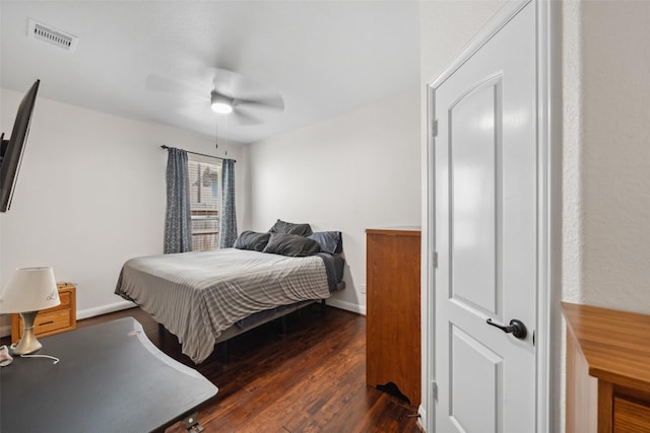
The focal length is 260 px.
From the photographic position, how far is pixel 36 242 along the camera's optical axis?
116 inches

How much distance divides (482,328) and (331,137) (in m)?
3.19

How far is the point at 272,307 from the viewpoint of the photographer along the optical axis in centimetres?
244

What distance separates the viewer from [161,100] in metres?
3.09

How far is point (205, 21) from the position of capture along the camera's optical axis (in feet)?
5.99

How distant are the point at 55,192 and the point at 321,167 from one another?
10.8 feet

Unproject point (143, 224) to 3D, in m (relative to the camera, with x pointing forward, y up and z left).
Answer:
(3.78, -0.12, 2.66)

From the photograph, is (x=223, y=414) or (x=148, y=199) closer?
(x=223, y=414)

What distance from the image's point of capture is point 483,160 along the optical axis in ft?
3.43

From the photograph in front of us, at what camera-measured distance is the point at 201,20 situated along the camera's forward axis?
182 centimetres

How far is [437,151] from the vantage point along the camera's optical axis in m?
1.37

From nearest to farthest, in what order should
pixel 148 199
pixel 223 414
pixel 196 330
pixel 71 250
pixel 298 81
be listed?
pixel 223 414, pixel 196 330, pixel 298 81, pixel 71 250, pixel 148 199

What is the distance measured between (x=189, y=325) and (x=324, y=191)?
2465 mm

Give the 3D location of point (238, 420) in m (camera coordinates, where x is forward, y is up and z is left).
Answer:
(1.57, -1.24, 0.53)

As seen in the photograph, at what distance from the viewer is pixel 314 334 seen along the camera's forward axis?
9.09ft

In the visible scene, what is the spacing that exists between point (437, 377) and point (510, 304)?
0.71 metres

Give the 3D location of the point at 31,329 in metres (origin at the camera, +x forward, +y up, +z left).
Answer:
(1.04, -0.45, 1.18)

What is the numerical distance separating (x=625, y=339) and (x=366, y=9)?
2062 mm

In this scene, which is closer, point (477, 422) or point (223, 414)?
point (477, 422)

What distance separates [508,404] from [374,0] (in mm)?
2233

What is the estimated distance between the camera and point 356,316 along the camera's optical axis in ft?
10.8

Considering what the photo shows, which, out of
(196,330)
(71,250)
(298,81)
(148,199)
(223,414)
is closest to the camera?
(223,414)

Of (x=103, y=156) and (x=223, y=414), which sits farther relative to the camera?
(x=103, y=156)
